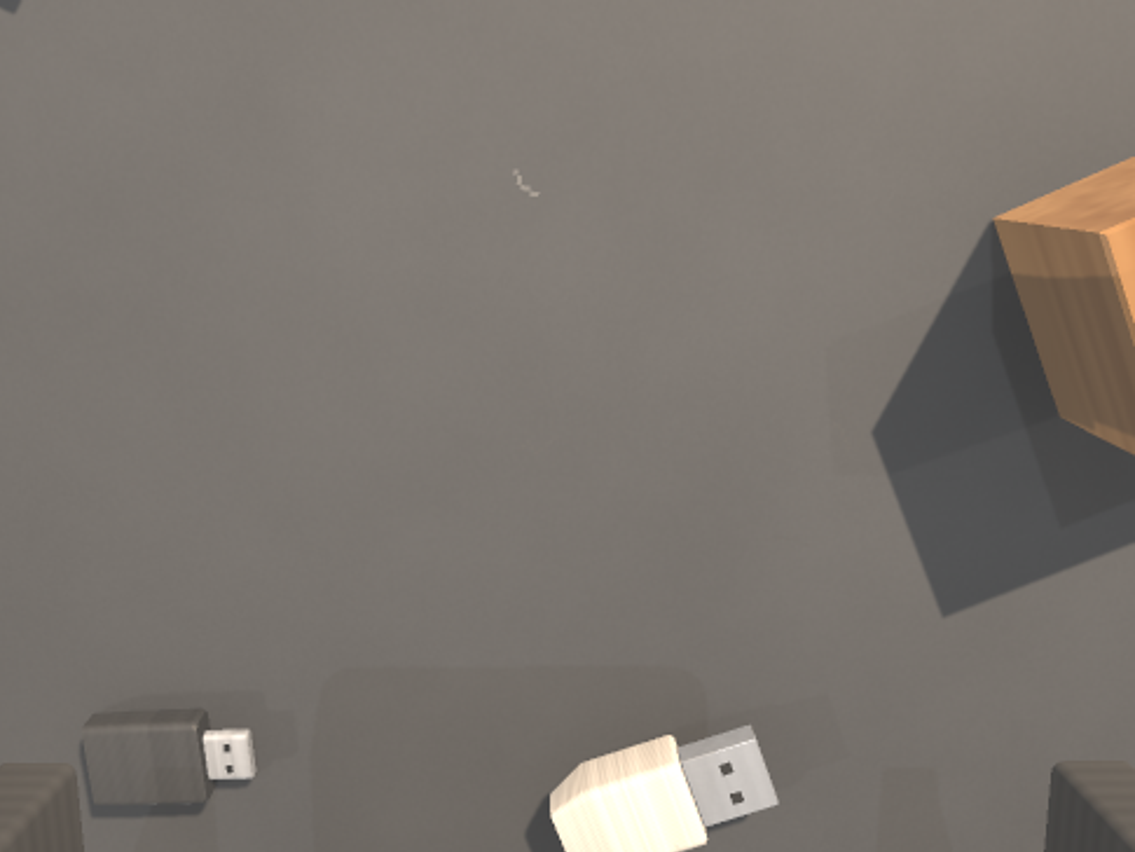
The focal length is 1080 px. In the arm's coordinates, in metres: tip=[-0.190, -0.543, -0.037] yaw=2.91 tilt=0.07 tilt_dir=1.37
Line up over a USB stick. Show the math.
USB stick: at (658, 799)
Going straight down, the gripper lands at: (557, 619)
Error right in the image ≈ 0.015 m
Error up in the image ≈ -0.024 m
Image right, in the arm's axes = (cos(yaw), sin(yaw)) = (cos(2.91), sin(2.91)) = (-0.973, 0.230)
Image up, in the arm's axes = (-sin(yaw), cos(yaw)) = (-0.230, -0.973)
Move = error right × image right + error up × image up = 0.015 × (-0.973, 0.230) + (-0.024) × (-0.230, -0.973) = (-0.009, 0.027) m
Target = tip + move = (-0.190, -0.543) + (-0.009, 0.027) = (-0.199, -0.516) m
Distance to move = √((-0.009)² + 0.027²) = 0.028 m
Lined up to begin with (within 0.02 m)? 0.028 ≥ 0.02, so no
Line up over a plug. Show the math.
Plug: at (162, 757)
Going straight down, the gripper lands at: (557, 619)
Error right in the image ≈ -0.061 m
Error up in the image ≈ -0.020 m
Image right, in the arm's axes = (cos(yaw), sin(yaw)) = (cos(2.91), sin(2.91)) = (-0.973, 0.230)
Image up, in the arm's axes = (-sin(yaw), cos(yaw)) = (-0.230, -0.973)
Move = error right × image right + error up × image up = -0.061 × (-0.973, 0.230) + (-0.020) × (-0.230, -0.973) = (0.064, 0.005) m
Target = tip + move = (-0.190, -0.543) + (0.064, 0.005) = (-0.126, -0.538) m
Distance to move = √(0.064² + 0.005²) = 0.064 m
Lined up to begin with (within 0.02 m)? 0.064 ≥ 0.02, so no
